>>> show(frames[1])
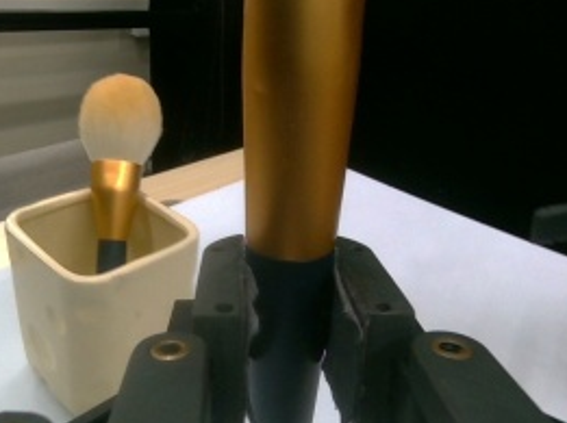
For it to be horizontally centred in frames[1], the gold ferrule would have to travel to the right.
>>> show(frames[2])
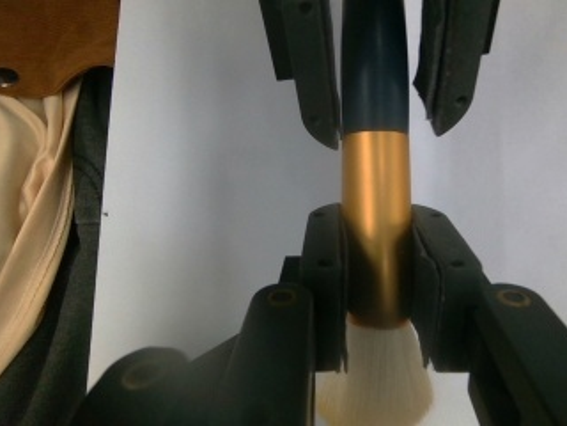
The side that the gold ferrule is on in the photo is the right.
